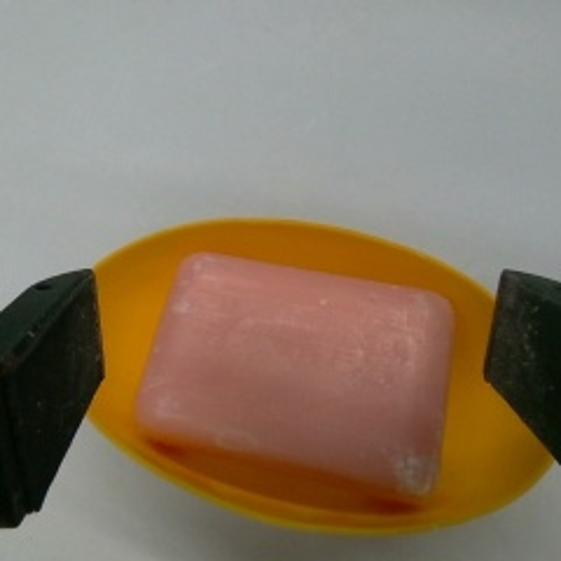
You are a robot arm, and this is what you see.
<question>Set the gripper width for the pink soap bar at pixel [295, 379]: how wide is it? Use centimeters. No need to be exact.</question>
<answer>About 5 cm</answer>
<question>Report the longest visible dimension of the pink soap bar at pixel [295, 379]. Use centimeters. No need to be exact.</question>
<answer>About 7 cm</answer>
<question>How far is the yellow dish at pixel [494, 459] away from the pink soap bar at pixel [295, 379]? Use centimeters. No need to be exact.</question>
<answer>About 5 cm</answer>
